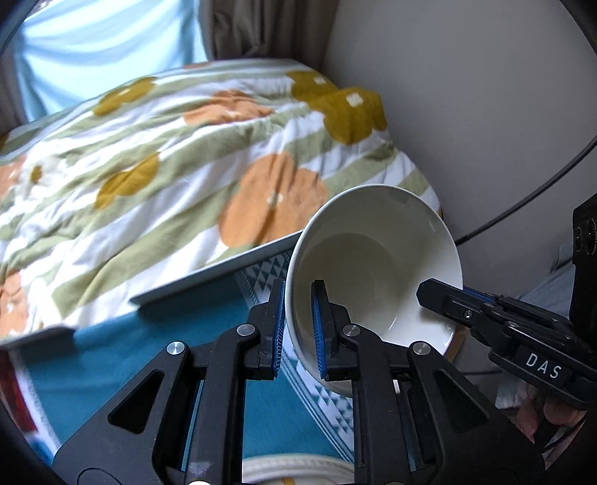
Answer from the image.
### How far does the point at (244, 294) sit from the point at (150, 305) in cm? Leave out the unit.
11.2

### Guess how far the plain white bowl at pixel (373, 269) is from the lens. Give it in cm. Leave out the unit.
15.3

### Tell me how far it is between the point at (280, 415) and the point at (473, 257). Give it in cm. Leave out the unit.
91.2

